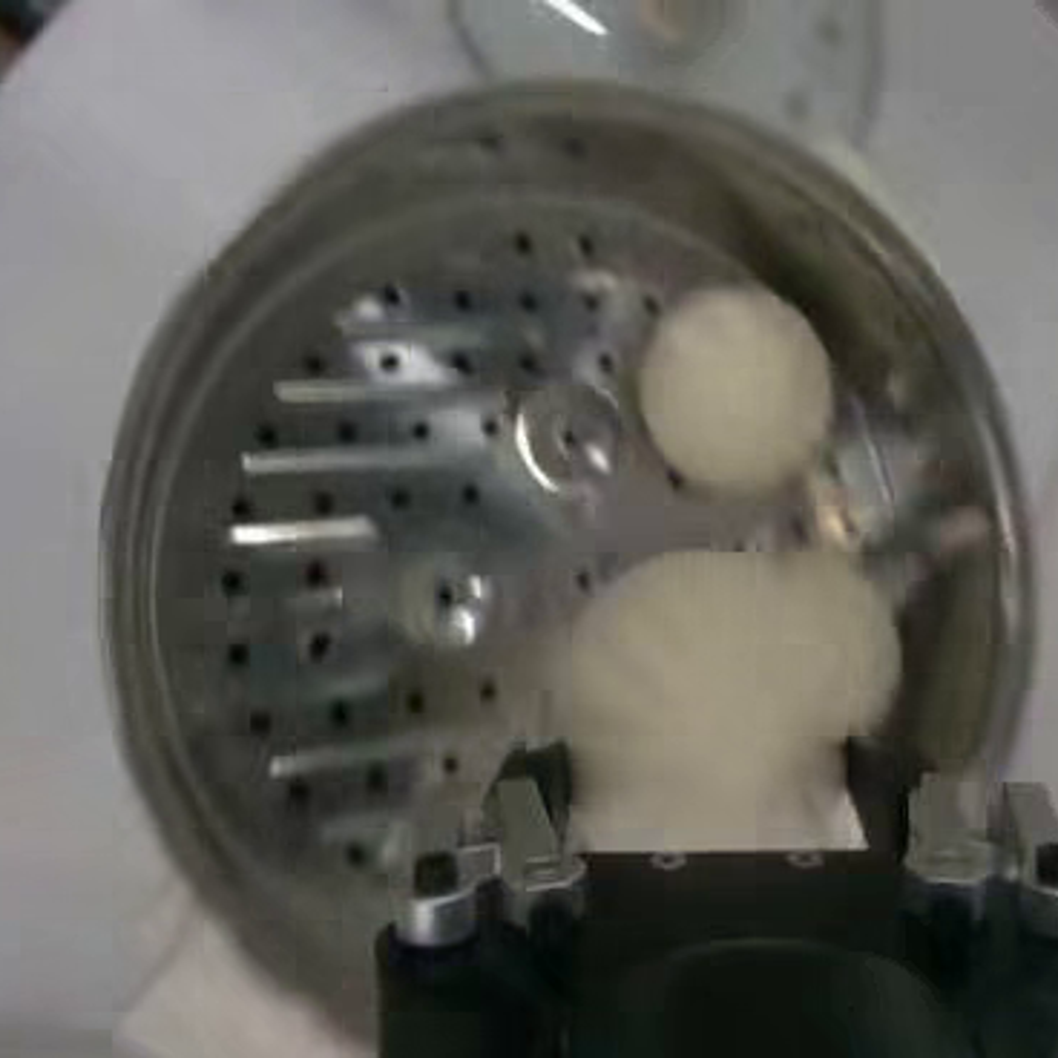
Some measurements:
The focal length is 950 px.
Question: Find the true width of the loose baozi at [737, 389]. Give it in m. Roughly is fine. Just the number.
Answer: 0.07

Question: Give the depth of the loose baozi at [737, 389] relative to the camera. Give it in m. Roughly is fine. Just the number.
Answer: 0.34

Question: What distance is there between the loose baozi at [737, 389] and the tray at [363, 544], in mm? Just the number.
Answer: 139

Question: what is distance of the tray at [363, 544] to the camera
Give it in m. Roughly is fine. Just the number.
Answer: 0.32

